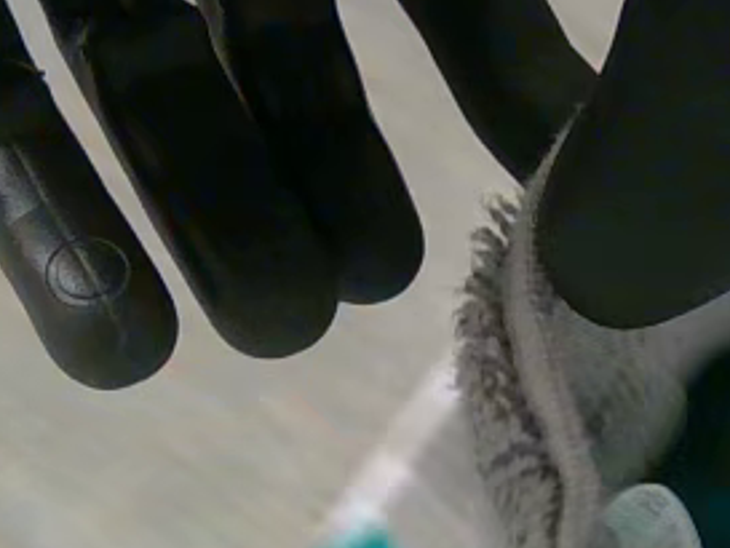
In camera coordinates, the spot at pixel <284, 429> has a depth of 62.4 centimeters.
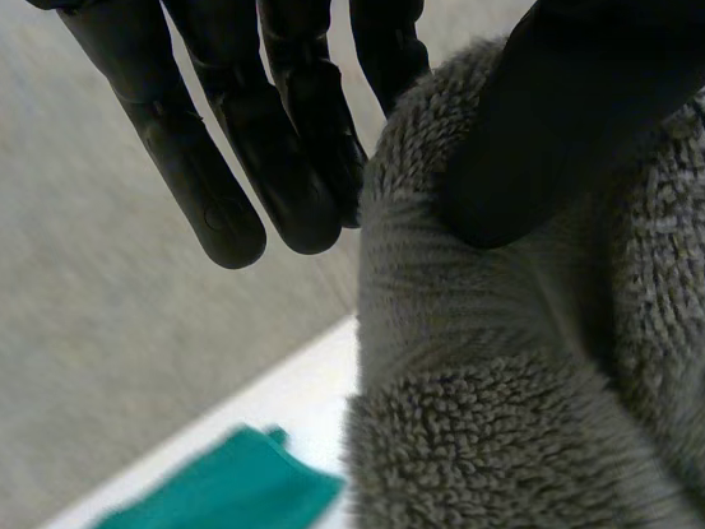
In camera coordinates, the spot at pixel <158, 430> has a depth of 61.6 centimeters.
